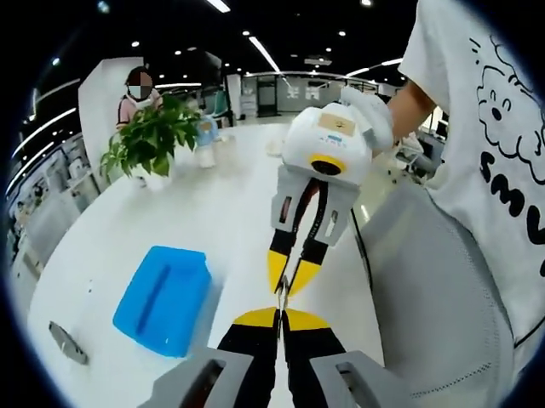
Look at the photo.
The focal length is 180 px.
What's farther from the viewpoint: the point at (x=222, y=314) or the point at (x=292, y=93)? The point at (x=292, y=93).
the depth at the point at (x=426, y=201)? 0.222 meters.
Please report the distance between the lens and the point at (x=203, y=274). 0.255 meters.
